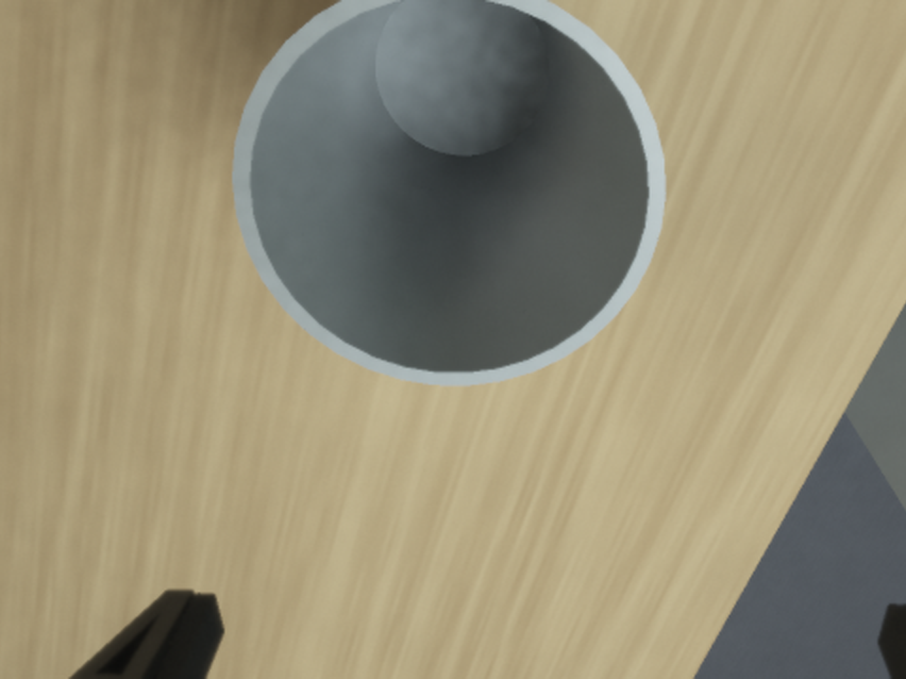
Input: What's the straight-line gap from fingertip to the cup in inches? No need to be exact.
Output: 7
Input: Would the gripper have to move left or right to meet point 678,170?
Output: right
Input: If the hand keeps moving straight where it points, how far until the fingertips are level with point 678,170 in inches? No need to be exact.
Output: 8
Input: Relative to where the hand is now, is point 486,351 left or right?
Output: left
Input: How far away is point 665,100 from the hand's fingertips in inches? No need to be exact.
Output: 8
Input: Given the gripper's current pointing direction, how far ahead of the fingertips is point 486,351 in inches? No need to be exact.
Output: 4
